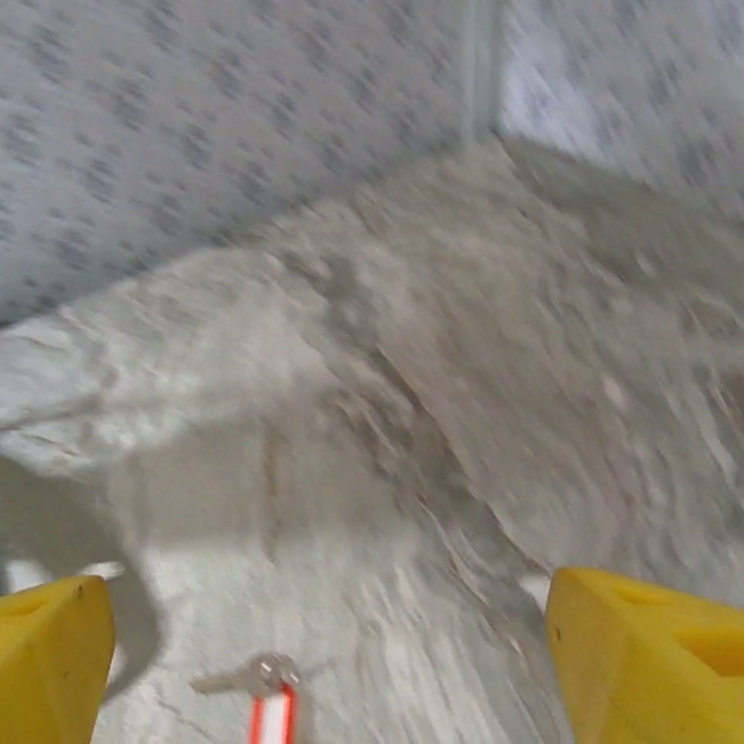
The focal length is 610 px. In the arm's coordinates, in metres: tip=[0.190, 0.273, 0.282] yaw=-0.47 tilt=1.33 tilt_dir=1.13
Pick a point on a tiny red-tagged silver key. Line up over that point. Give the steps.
Tiny red-tagged silver key: pixel (270, 699)
Spot straight below the gripper: below the image
Offset right in the image ~ -0.065 m
Offset up in the image ~ 0.094 m
Image right, in the arm's axes = (cos(yaw), sin(yaw)) = (cos(-0.47), sin(-0.47)) = (0.892, -0.453)
Image up, in the arm's axes = (-sin(yaw), cos(yaw)) = (0.453, 0.892)
Move = offset right * image right + offset up * image up = -0.065 * (0.892, -0.453) + 0.094 * (0.453, 0.892) = (-0.015, 0.113) m
Goal = tip + move = (0.190, 0.273) + (-0.015, 0.113) = (0.175, 0.386) m
Distance to move = sqrt((-0.015)**2 + 0.113**2) = 0.114 m
Lined up before moving (within 0.02 m)? 0.114 >= 0.02, so no
